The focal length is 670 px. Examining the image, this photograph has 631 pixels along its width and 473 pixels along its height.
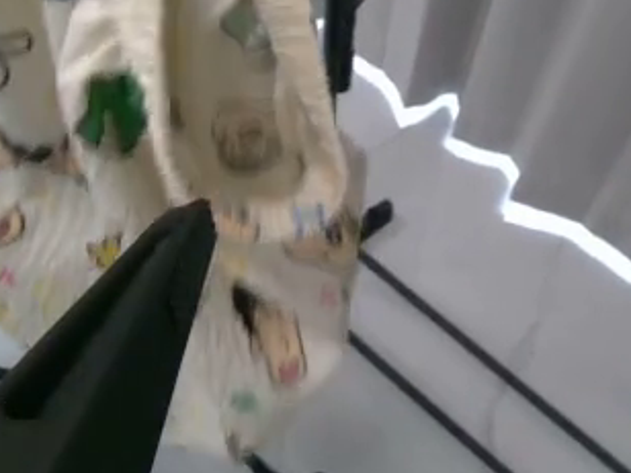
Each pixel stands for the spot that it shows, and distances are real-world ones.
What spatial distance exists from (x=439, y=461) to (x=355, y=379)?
0.651 feet

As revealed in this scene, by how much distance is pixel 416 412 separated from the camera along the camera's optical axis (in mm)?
1124

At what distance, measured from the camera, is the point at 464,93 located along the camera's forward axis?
138.5 centimetres

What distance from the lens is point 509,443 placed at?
1.09 metres

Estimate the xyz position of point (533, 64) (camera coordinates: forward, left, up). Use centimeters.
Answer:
(119.7, -41.1, 32.4)

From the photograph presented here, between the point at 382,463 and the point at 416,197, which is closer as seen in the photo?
the point at 382,463

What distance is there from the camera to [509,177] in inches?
54.71

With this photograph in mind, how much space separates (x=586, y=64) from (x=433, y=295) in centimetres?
50.5

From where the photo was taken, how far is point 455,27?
130.8 cm

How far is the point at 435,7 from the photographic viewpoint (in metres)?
1.32

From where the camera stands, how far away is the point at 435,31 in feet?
4.45

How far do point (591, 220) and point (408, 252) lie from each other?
370 millimetres

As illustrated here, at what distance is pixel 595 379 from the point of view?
1.15 meters

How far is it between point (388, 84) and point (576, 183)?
506 millimetres

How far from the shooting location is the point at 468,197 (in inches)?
53.99

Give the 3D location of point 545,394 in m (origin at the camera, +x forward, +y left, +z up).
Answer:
(1.140, -0.413, -0.283)

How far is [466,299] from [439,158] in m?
0.34

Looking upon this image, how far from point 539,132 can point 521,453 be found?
60.7 cm

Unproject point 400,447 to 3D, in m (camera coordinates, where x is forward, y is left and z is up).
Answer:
(1.092, -0.144, -0.350)
